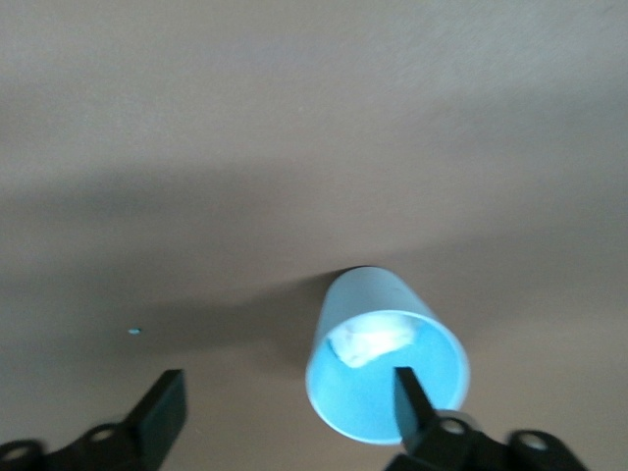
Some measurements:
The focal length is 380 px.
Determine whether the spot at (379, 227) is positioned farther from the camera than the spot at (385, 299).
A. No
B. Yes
B
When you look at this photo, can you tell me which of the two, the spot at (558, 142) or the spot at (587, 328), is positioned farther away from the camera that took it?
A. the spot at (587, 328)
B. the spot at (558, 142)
A
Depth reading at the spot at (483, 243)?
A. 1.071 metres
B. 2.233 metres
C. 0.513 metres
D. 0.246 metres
D
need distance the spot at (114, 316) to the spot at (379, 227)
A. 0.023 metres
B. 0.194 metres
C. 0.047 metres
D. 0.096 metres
B
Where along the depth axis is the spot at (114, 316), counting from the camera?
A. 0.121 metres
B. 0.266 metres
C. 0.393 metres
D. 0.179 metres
B
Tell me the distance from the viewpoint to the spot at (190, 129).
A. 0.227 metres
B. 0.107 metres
A
